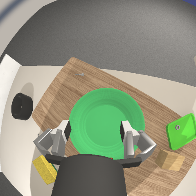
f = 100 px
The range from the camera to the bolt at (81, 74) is 304 millimetres.
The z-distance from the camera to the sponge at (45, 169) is 218 millimetres.
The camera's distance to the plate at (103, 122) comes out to 254 millimetres.
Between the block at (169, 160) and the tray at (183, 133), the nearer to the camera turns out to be the block.
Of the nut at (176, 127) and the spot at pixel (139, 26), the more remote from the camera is the spot at pixel (139, 26).
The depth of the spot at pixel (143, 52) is 963 millimetres.
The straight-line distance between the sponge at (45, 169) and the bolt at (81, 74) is 328 millimetres.
